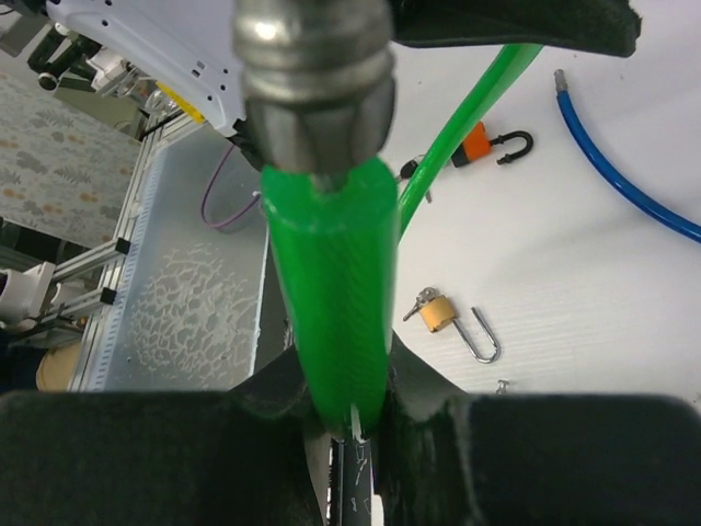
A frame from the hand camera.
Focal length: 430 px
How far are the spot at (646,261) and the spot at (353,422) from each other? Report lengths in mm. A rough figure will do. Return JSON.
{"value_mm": 355}
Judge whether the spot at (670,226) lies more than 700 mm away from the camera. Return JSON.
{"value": false}
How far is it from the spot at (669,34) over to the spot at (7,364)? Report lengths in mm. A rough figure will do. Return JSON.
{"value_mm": 1254}
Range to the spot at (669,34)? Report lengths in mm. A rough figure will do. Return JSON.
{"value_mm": 410}
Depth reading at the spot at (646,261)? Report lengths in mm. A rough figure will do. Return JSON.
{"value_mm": 346}
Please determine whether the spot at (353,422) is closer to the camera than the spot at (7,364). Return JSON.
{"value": true}
